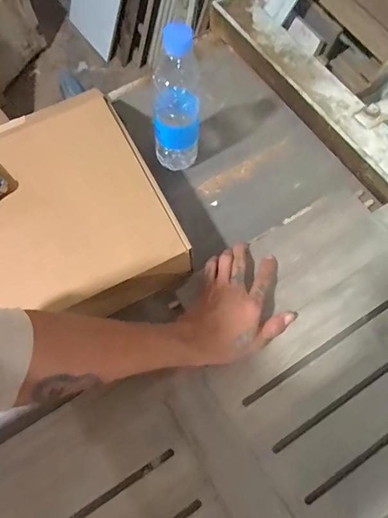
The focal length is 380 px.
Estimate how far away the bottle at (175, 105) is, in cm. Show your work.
Opposite edges: (176, 21), (175, 170)
Real span ≈ 19.6 cm
Span in the image = √((176 - 175)² + (170 - 21)²) = 149 px
Distance = focal length · real span / span in the image = 380 · 19.6 / 149 = 50.0 cm
